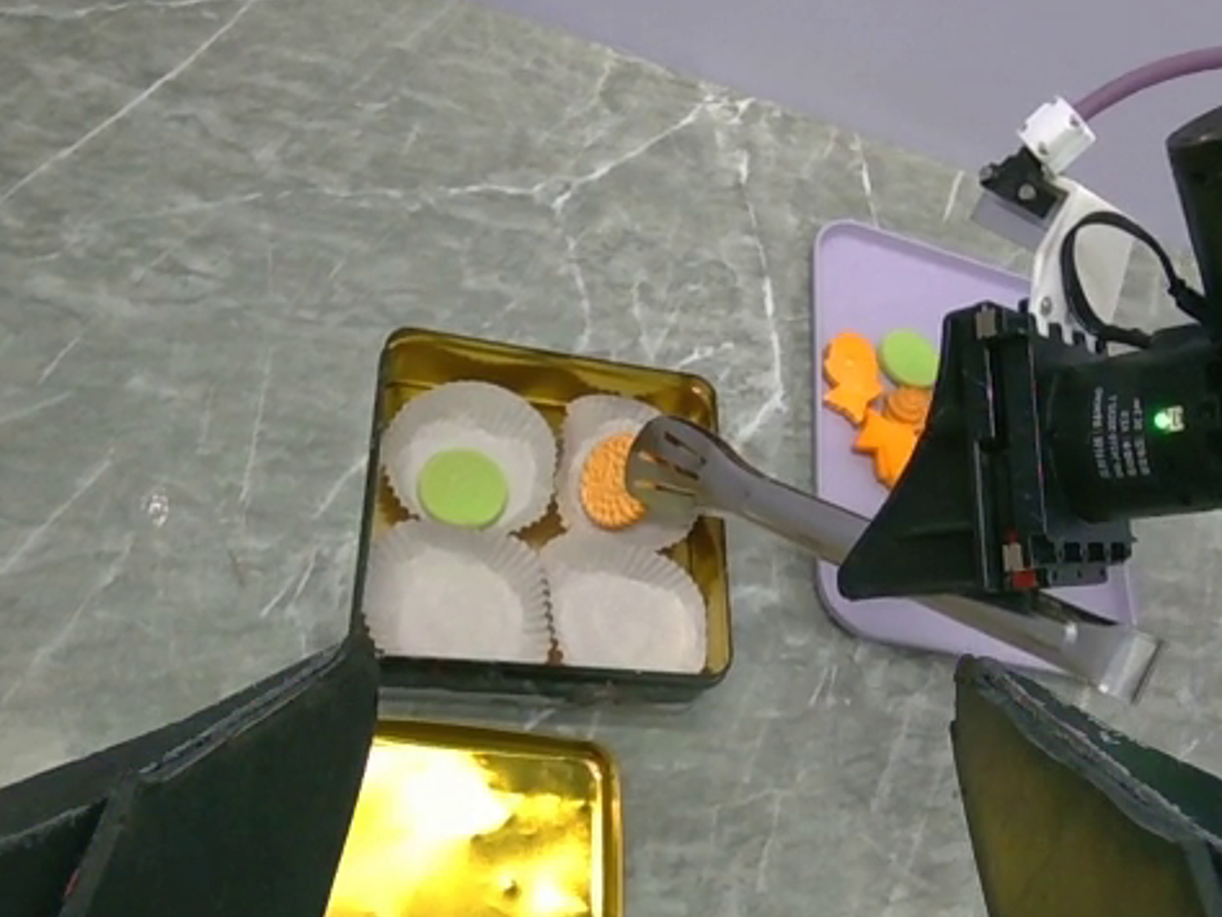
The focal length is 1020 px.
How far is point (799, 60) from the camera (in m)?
0.714
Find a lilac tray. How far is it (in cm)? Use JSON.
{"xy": [877, 262], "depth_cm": 70.0}
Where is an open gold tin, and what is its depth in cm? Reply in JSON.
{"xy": [525, 362], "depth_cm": 51.8}
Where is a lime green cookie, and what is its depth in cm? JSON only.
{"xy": [463, 479], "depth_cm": 50.2}
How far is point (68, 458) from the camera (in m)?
0.458
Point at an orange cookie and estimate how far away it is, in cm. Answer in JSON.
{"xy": [605, 484], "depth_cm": 52.6}
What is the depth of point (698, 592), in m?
0.523
